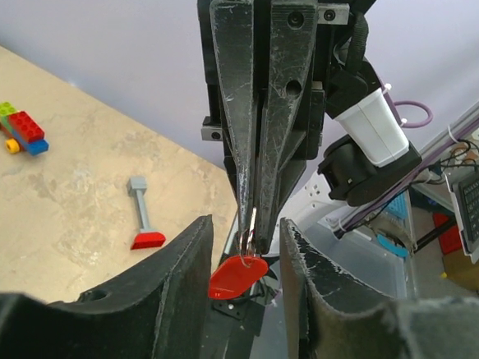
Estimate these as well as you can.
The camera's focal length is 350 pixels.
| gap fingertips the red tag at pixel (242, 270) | 4 cm. |
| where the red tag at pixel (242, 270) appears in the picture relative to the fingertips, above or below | Below. |
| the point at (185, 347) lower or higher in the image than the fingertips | Lower. |
